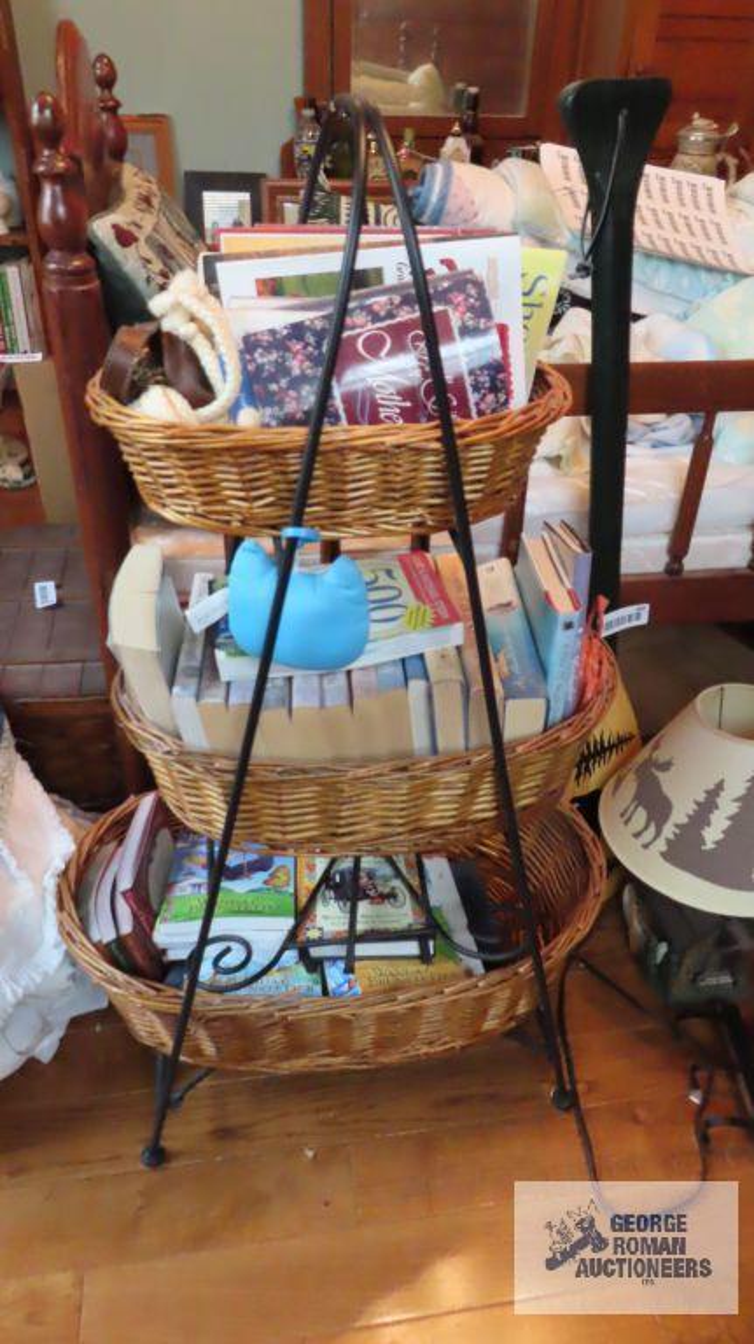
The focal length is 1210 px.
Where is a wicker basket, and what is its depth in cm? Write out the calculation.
Location: (368, 1015)
Endpoints: (121, 1015), (593, 921)
Apparent span = √((593 − 121)² + (1015 − 921)²) = 481 px
Actual span ≈ 50.7 cm
Depth = focal length × actual span ÷ apparent span = 1210 × 50.7 ÷ 481 = 127.5 cm
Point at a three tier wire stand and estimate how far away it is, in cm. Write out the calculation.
Location: (373, 788)
Endpoints: (356, 1059), (364, 105)
Apparent span = √((364 − 356)² + (1059 − 105)²) = 954 px
Actual span ≈ 85.0 cm
Depth = focal length × actual span ÷ apparent span = 1210 × 85.0 ÷ 954 = 107.8 cm
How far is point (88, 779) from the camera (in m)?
1.593
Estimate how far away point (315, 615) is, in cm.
95.9
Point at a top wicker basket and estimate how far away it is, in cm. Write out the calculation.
Location: (343, 468)
Endpoints: (133, 475), (529, 464)
Apparent span = √((529 − 133)² + (475 − 464)²) = 396 px
Actual span ≈ 30.0 cm
Depth = focal length × actual span ÷ apparent span = 1210 × 30.0 ÷ 396 = 91.7 cm
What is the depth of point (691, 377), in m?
1.397
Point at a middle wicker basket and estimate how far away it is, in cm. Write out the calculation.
Location: (364, 788)
Endpoints: (165, 798), (571, 770)
Apparent span = √((571 − 165)² + (798 − 770)²) = 407 px
Actual span ≈ 36.0 cm
Depth = focal length × actual span ÷ apparent span = 1210 × 36.0 ÷ 407 = 107.0 cm
